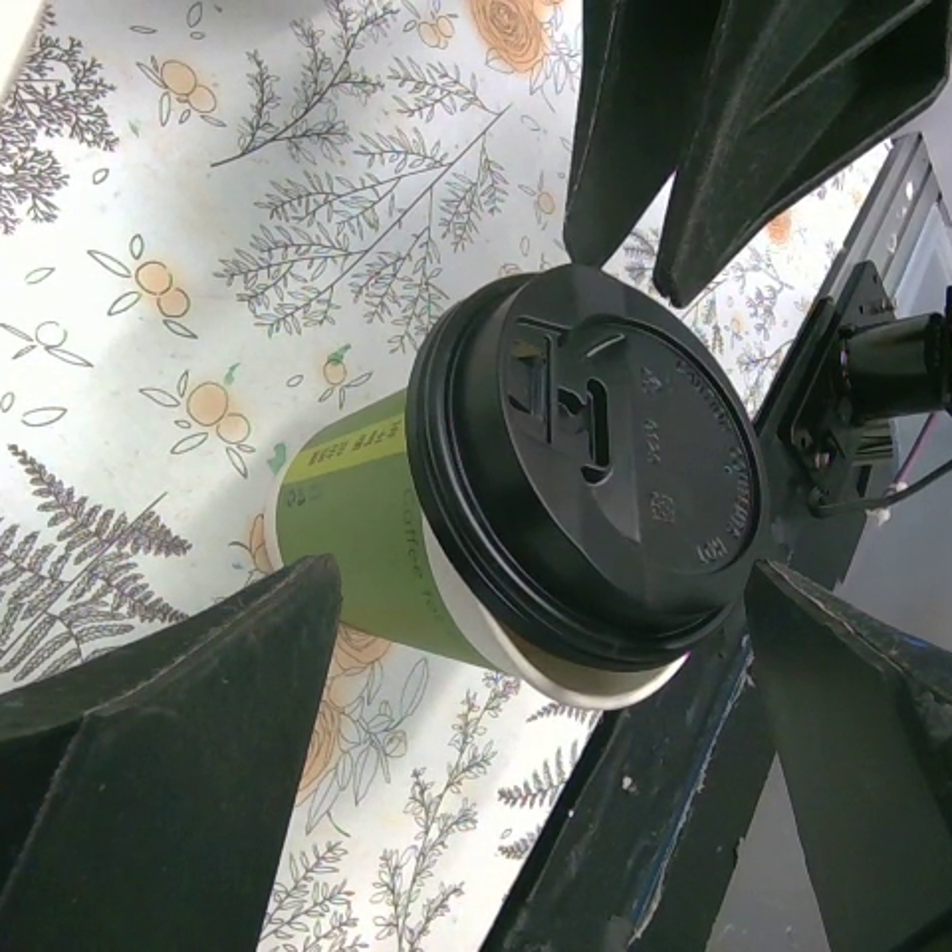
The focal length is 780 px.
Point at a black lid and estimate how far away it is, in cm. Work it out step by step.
Location: (586, 451)
Edges: (466, 301), (707, 632)
Apparent size = sqrt((707 - 466)^2 + (632 - 301)^2) = 409 px
True size ≈ 8.5 cm
Distance = focal length * true size / apparent size = 780 * 8.5 / 409 = 16.2 cm
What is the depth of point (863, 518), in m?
0.531
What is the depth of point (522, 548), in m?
0.138
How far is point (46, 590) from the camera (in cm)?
18.9
